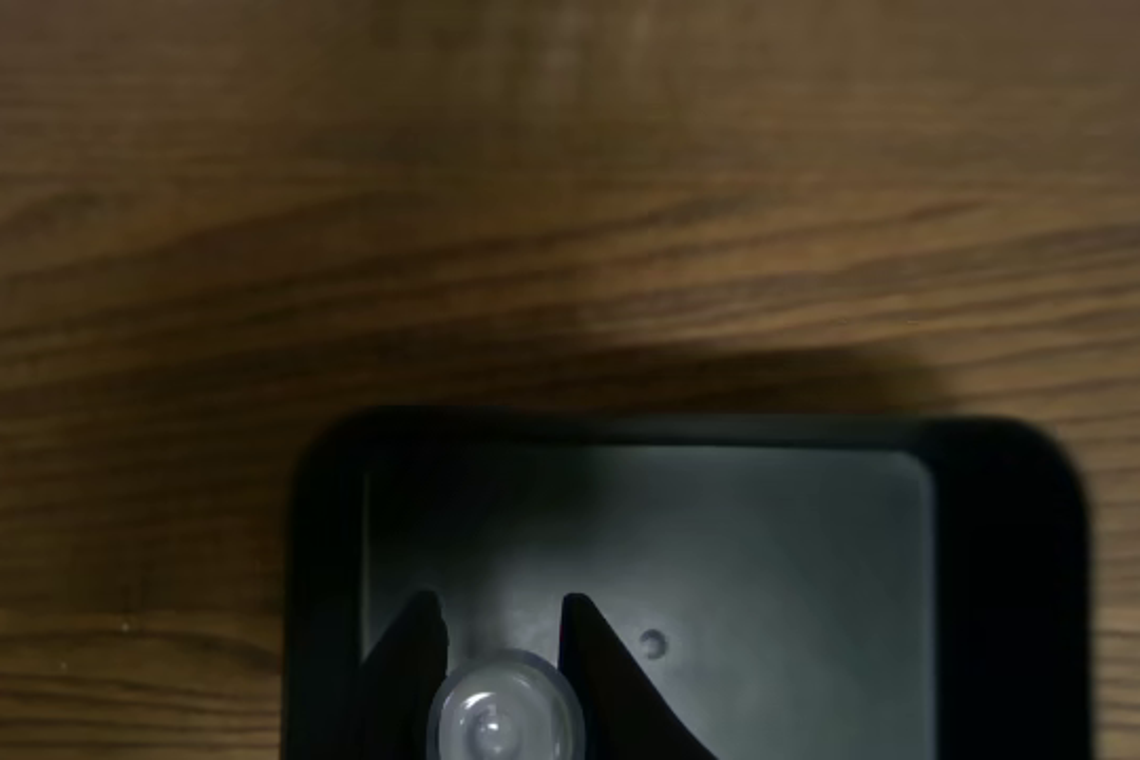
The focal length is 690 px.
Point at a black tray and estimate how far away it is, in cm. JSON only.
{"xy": [830, 562], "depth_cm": 19.8}
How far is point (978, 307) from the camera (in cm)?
20.9
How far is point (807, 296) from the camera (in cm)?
20.6
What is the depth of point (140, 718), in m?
0.192
